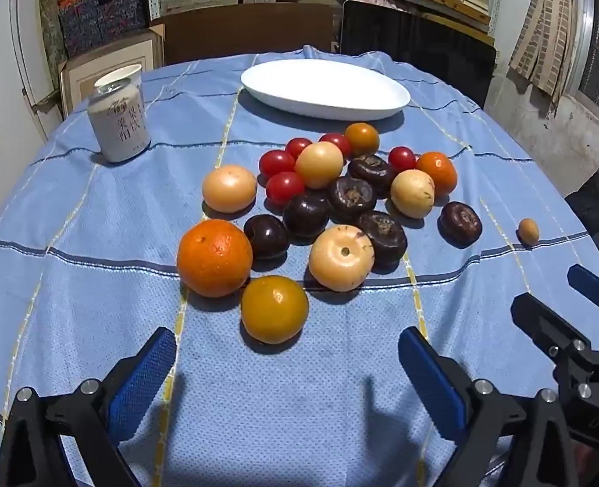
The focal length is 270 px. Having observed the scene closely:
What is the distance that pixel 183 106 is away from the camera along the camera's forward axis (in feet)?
1.132

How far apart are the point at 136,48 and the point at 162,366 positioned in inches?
57.83

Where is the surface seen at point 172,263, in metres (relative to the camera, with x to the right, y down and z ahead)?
(-0.090, 0.014, 0.178)

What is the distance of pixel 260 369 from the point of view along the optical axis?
0.456 feet

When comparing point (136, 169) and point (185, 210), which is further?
point (136, 169)

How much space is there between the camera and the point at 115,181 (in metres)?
0.234

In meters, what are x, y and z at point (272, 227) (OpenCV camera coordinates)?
(-0.018, -0.010, 0.175)

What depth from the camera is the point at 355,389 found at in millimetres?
134

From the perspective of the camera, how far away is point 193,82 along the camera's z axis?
429mm

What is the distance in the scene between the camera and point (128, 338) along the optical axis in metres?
0.140

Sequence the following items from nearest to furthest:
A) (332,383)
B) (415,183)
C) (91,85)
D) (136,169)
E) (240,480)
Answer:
(240,480)
(332,383)
(415,183)
(136,169)
(91,85)

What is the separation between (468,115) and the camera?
0.402m

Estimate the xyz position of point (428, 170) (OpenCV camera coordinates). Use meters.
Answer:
(0.121, -0.069, 0.225)

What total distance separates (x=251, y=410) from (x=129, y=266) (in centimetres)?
13.4

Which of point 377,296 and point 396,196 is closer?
point 377,296

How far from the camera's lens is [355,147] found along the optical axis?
25.6 cm

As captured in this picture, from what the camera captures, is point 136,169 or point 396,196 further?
point 136,169

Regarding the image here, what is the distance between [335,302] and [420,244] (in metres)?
0.093

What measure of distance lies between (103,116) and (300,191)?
224 mm

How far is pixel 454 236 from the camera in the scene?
205mm

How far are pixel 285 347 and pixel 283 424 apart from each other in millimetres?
46

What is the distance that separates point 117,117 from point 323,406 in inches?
12.37

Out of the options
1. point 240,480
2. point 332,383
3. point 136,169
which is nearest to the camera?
point 240,480
